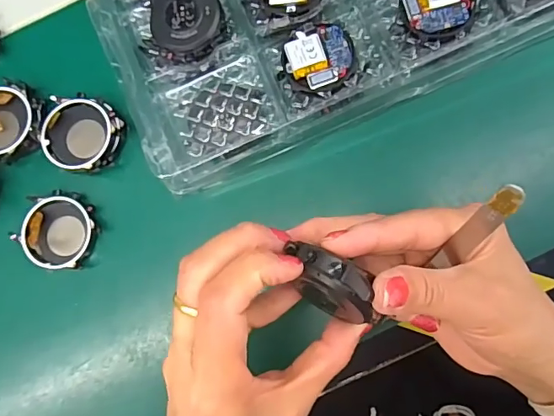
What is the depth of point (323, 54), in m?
0.28
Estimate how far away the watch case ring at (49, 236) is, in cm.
29.9
